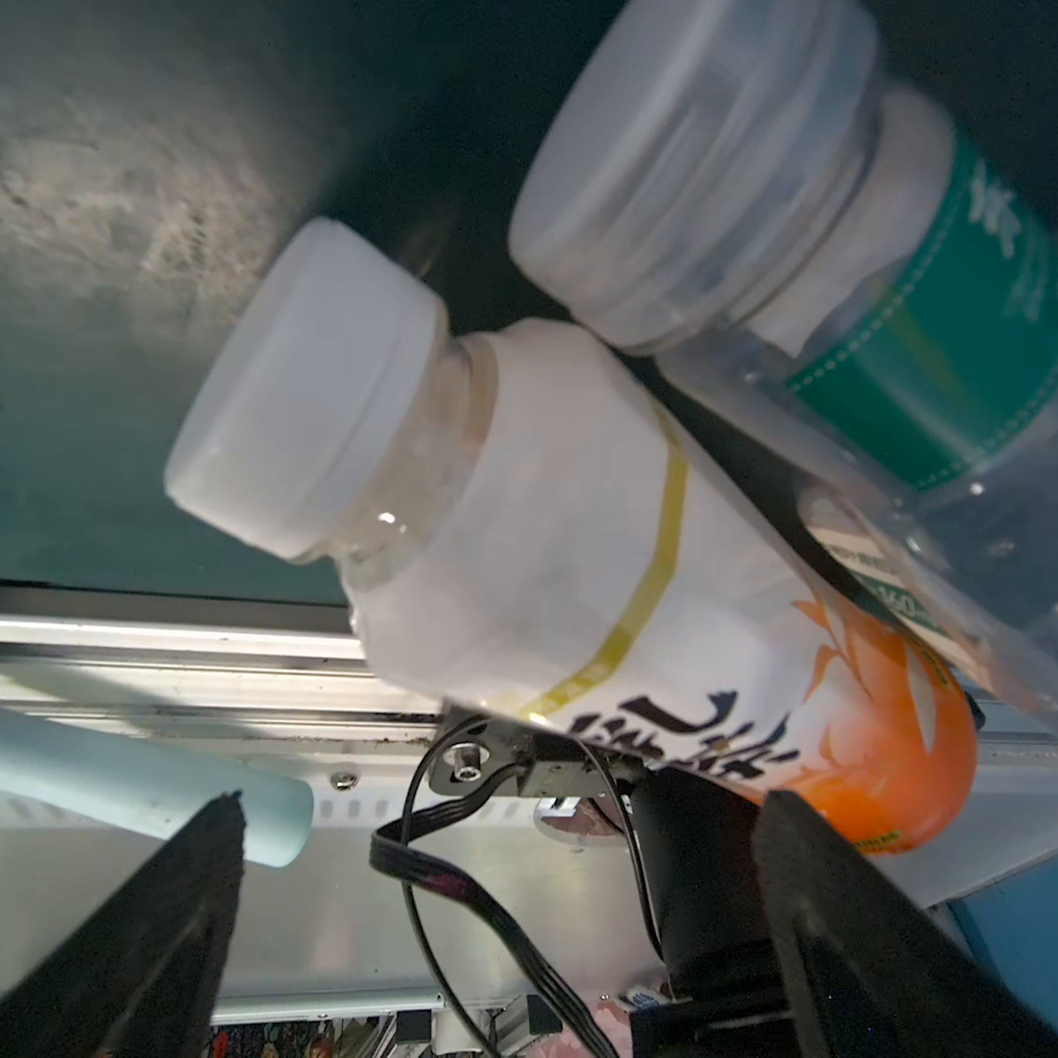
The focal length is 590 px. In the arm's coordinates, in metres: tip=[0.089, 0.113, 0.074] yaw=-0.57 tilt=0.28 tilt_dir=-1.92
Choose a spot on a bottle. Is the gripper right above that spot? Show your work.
Bottle: pixel (571, 582)
Spot straight below the gripper: (466, 518)
Error right in the picture ≈ 0.011 m
Error up in the picture ≈ 0.044 m (measured in the arm's xy plane; from this camera angle, the point appears below the landing spot)
Picture right, in the arm's axes = (cos(yaw), sin(yaw)) = (cos(-0.57), sin(-0.57)) = (0.842, -0.540)
Picture up, in the arm's axes = (-sin(yaw), cos(yaw)) = (0.540, 0.842)
Move = error right × picture right + error up × picture up = 0.011 × (0.842, -0.540) + 0.044 × (0.540, 0.842) = (0.033, 0.031) m
New position = tip + move = (0.089, 0.113) + (0.033, 0.031) = (0.122, 0.144) m
Distance to move = √(0.033² + 0.031²) = 0.045 m
Lined up (within 0.02 m)? 0.045 ≥ 0.02, so no
